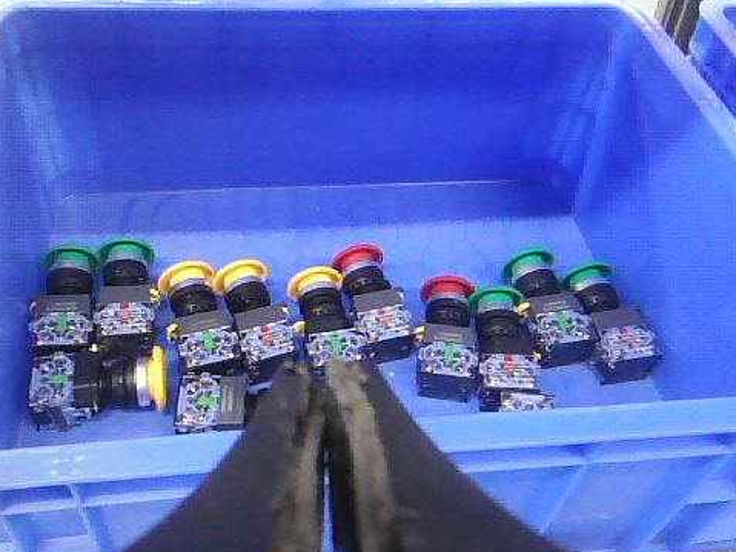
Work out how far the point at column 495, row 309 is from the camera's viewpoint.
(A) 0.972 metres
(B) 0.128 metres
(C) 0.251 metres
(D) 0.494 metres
D

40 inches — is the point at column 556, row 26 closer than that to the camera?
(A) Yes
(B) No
A

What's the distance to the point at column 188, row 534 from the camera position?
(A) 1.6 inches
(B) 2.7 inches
B

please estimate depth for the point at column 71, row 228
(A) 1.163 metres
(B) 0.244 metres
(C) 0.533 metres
C

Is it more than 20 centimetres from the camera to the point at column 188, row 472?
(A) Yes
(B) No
A

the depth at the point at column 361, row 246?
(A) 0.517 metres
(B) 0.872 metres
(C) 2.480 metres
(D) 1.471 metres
A

